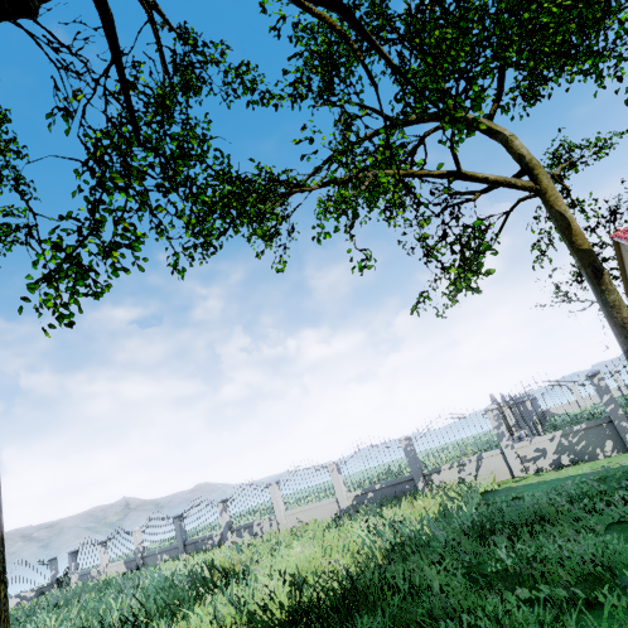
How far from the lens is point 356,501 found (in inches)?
604

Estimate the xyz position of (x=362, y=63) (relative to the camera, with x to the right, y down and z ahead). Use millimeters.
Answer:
(1092, -5650, 9517)

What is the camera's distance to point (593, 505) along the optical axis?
266 inches

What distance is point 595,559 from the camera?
4970 millimetres

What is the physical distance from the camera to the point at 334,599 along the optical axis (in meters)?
5.60

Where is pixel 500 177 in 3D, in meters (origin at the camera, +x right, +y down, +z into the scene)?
(9.82, -7.14, 21.94)

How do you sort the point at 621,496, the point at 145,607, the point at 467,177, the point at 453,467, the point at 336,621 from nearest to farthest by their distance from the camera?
the point at 336,621, the point at 621,496, the point at 145,607, the point at 453,467, the point at 467,177

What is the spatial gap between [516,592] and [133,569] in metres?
22.9

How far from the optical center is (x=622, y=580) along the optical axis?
167 inches

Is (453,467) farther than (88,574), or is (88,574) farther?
(88,574)

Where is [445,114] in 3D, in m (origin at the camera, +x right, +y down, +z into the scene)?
(3.80, -5.73, 12.06)

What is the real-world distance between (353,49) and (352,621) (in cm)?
1075

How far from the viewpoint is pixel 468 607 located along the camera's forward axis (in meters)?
4.76

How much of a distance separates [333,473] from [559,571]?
1194cm

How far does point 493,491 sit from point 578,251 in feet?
45.5

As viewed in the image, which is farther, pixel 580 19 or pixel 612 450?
pixel 612 450

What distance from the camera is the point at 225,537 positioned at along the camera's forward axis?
59.2 ft

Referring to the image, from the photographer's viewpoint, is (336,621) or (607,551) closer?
(607,551)

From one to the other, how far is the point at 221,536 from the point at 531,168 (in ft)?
79.1

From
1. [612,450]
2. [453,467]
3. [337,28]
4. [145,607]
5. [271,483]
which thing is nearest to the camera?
[145,607]

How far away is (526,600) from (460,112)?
11.6 metres

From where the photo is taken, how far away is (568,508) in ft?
23.2

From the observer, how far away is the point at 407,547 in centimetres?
704
